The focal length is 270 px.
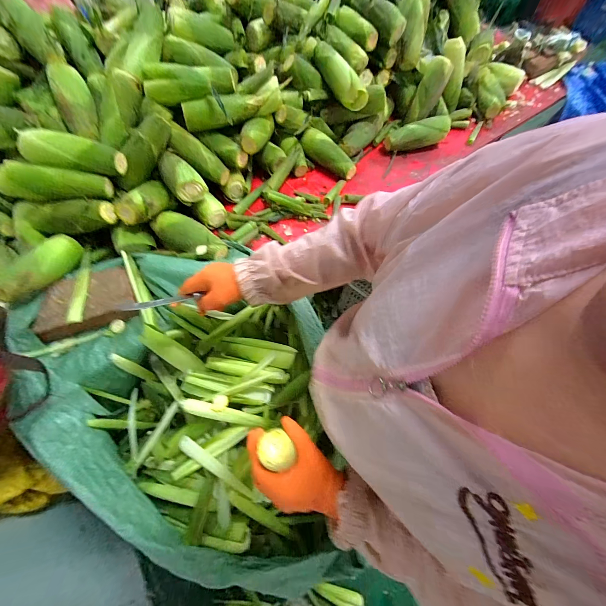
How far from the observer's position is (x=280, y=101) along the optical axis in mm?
723

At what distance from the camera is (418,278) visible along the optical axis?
0.25 m

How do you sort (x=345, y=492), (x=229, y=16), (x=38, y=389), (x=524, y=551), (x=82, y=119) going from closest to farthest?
(x=524, y=551) → (x=345, y=492) → (x=38, y=389) → (x=82, y=119) → (x=229, y=16)

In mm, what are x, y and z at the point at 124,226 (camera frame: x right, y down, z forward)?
(-416, -178, 619)

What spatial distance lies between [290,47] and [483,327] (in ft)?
3.19

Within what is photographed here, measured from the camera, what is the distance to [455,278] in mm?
221

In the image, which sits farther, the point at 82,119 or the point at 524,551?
the point at 82,119

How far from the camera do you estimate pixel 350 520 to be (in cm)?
32.5

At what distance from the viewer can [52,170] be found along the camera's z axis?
56.0 cm

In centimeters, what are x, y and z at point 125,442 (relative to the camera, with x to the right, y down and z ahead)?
(-40.6, 31.9, 61.0)

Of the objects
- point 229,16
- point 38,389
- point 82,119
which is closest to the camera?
point 38,389

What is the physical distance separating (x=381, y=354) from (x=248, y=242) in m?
0.53

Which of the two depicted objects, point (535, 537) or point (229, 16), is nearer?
point (535, 537)

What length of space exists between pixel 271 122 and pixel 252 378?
0.69 metres

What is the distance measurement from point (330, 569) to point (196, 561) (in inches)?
10.57

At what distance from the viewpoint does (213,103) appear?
0.65 metres

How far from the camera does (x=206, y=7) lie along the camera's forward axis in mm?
750

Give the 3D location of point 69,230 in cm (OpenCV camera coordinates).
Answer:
(-54.4, -16.8, 62.0)

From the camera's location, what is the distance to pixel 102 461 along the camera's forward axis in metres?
0.52

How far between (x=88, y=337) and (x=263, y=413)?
40.9cm

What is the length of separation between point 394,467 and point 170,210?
26.83 inches

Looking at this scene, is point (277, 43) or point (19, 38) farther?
point (277, 43)

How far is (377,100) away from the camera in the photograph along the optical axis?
2.644 feet
